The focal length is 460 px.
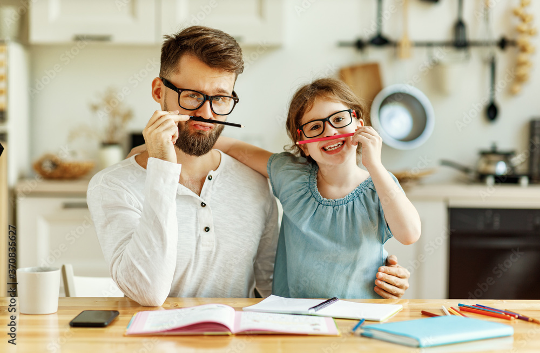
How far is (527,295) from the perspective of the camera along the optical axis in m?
2.66

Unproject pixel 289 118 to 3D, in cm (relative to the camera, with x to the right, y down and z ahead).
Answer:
(7, -20, 159)

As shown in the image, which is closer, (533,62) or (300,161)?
(300,161)

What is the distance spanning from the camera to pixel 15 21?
2850mm

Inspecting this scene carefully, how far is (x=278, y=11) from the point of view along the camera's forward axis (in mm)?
2836

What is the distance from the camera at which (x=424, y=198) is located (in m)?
2.64

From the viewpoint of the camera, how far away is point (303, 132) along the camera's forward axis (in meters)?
1.46

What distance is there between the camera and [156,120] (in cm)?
127

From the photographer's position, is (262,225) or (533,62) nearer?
(262,225)

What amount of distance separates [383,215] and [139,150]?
0.83 m

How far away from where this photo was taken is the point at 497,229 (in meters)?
2.63

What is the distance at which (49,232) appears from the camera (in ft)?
8.85

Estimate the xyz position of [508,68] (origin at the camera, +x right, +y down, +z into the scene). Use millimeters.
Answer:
(1632, -739, 3176)

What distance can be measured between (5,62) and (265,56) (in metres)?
1.61

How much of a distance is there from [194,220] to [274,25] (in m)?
1.80

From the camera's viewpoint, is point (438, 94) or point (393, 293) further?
point (438, 94)

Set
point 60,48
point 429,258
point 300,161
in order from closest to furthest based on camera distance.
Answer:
point 300,161 < point 429,258 < point 60,48

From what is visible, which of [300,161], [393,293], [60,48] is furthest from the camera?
[60,48]

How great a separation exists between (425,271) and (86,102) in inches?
95.9

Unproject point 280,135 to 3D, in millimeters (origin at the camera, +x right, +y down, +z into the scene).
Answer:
(73, -285, 3225)

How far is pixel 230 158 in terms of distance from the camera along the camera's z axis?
5.35ft

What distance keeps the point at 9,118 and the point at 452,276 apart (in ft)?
9.02

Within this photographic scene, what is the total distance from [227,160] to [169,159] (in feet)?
1.36
